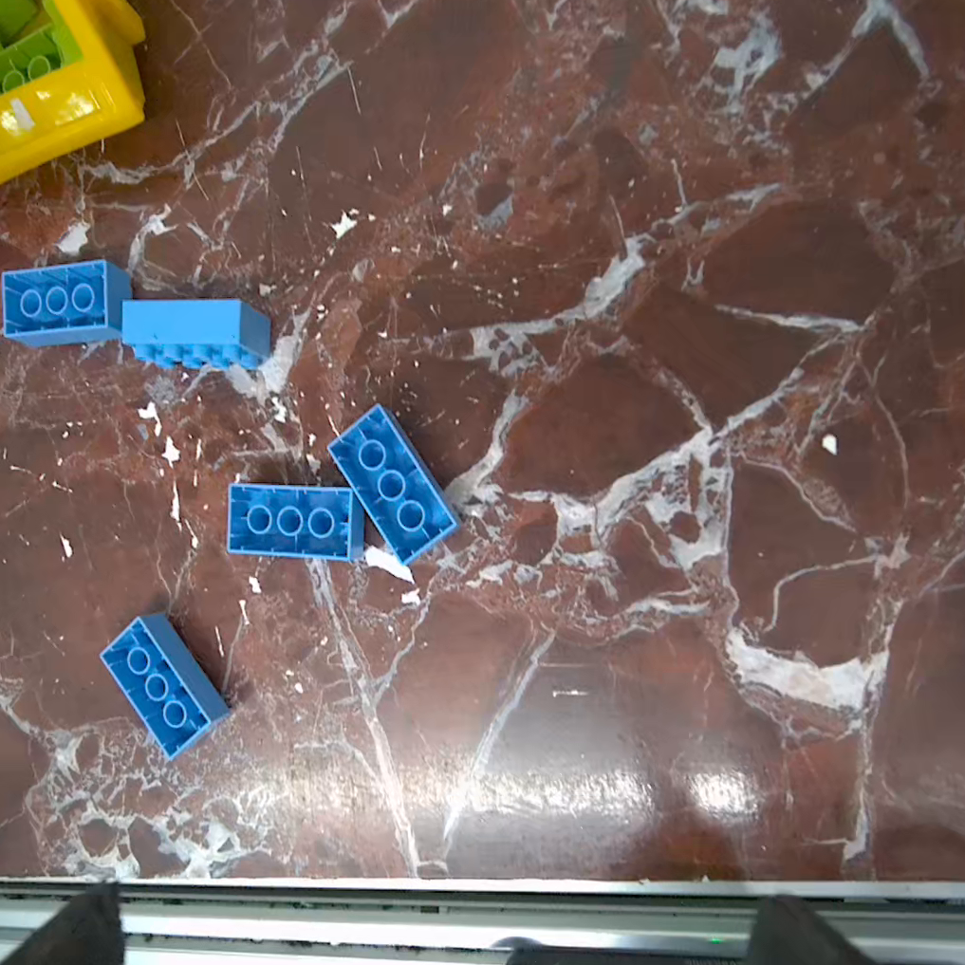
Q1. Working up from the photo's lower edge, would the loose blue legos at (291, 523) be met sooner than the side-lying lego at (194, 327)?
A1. Yes

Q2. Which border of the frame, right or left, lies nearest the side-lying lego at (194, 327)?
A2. Left

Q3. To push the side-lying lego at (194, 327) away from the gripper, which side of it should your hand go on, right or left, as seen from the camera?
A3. Right

